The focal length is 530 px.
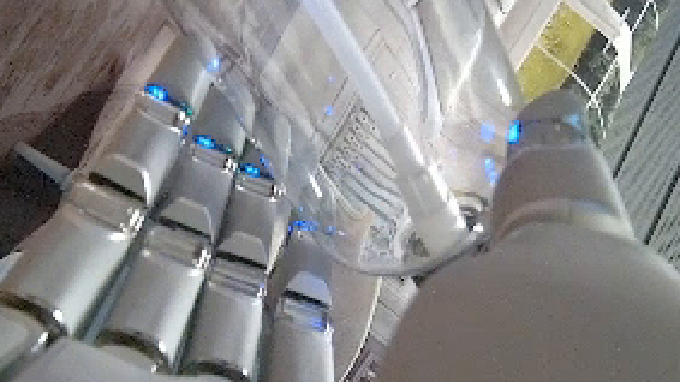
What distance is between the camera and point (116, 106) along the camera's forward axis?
0.518 metres

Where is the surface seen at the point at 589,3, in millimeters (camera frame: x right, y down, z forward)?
(380, -262, 895)

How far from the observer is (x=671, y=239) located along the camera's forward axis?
5.112ft

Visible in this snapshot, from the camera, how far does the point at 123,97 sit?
51.8 cm

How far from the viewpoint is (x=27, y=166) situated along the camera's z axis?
1.677 ft

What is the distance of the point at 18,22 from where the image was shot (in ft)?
1.602

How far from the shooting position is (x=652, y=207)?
1663 millimetres

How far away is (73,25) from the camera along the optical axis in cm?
50.3

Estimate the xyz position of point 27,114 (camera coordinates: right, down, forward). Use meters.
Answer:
(-0.304, -0.068, 0.499)

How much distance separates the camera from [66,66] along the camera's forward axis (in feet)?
1.649

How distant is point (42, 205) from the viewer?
52.4cm
